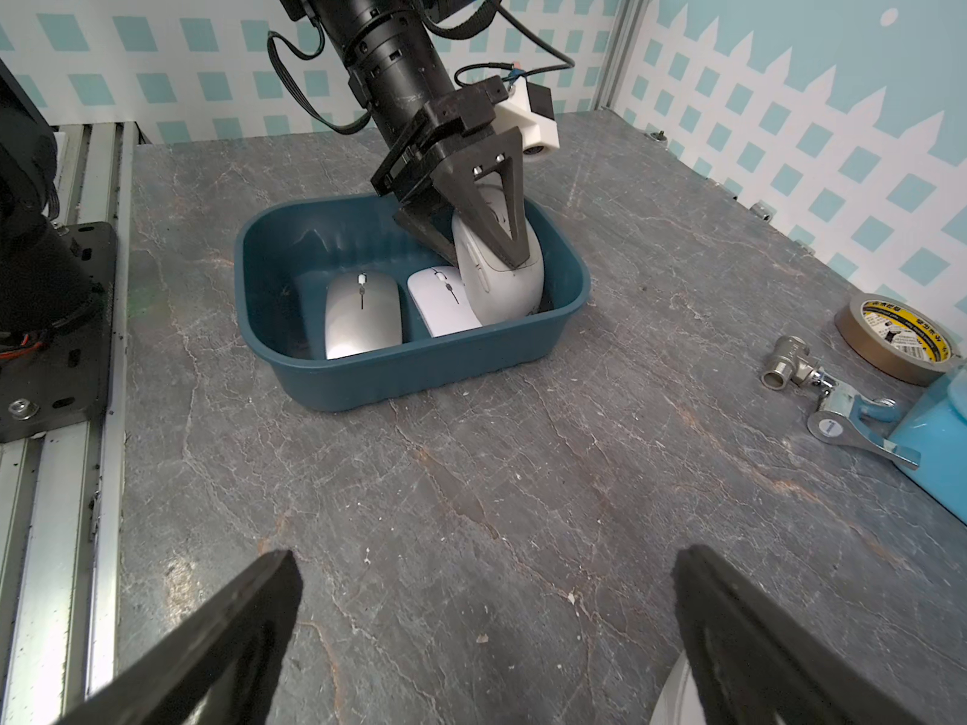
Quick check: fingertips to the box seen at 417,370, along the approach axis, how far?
It's 17.8 cm.
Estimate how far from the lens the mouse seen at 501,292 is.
Estimated at 30.4 cm.
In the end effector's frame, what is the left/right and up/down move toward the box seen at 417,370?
To line the gripper up with the box seen at 417,370 in its own frame, it should move 4.9 cm to the left and 4.6 cm down.
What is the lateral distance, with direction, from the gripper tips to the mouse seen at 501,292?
0.9 cm to the right to line up with the mouse seen at 501,292.
